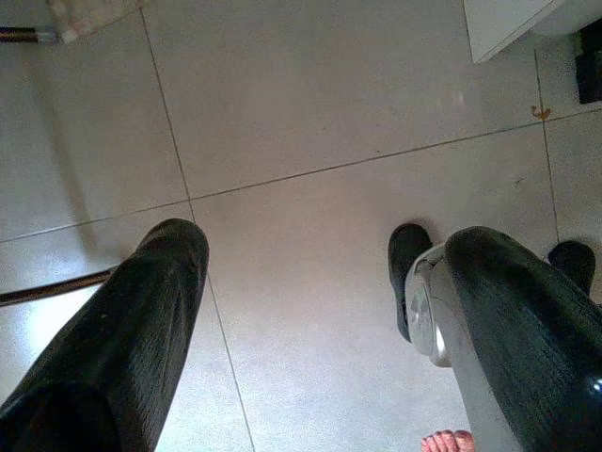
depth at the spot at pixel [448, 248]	10 cm.
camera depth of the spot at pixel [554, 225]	59 cm.
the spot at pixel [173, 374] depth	8 cm.
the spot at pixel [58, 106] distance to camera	64 cm.
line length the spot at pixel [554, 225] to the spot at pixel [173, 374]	67 cm.
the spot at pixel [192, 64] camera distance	61 cm.
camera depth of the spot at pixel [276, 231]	64 cm.
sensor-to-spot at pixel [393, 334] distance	64 cm.
